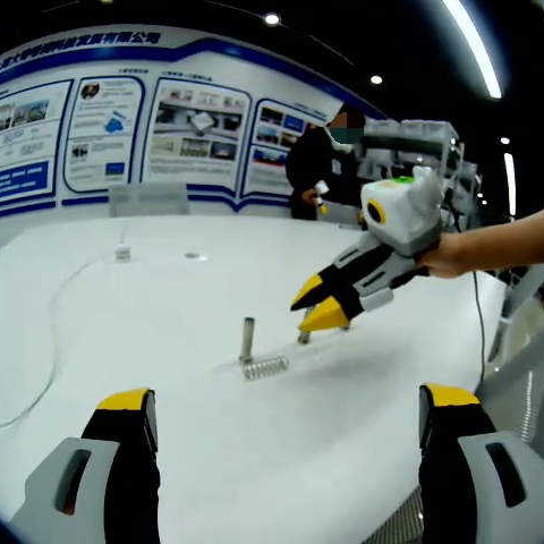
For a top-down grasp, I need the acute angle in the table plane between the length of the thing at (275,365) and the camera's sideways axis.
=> 29°.
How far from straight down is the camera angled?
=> 69°.
